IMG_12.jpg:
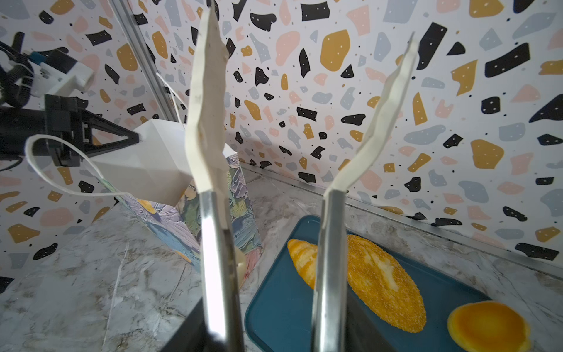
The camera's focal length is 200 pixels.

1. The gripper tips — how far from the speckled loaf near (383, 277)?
12.6 in
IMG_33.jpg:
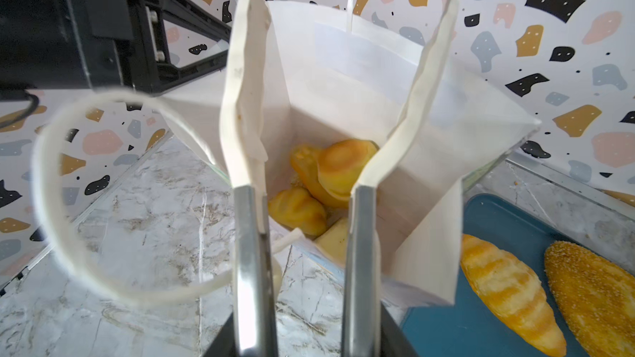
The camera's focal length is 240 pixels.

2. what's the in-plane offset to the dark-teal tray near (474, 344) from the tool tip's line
right: 8.0 in; down: 8.9 in
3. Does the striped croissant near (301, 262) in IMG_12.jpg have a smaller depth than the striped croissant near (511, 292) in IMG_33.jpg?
nope
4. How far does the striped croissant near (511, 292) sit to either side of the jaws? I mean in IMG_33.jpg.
right: 9.2 in
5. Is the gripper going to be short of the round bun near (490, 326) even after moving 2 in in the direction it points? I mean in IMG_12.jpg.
yep
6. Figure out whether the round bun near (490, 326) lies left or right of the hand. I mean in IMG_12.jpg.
right
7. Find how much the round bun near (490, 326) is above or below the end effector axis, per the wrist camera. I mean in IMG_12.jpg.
down: 8.9 in
